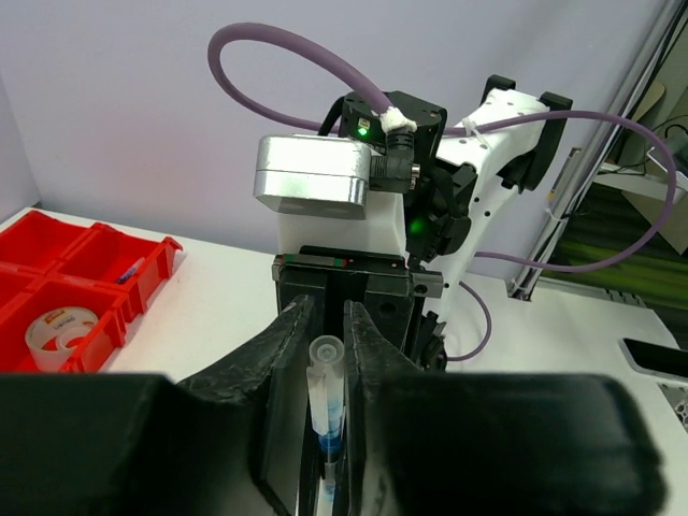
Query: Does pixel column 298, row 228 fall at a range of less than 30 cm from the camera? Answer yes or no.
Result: yes
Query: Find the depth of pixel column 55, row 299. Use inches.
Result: About 23.1 in from the camera.
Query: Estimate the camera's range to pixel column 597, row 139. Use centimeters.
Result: The depth is 64.9 cm.
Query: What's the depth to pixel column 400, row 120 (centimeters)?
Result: That's 16.1 cm.
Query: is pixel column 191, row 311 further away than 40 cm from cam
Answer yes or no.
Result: yes
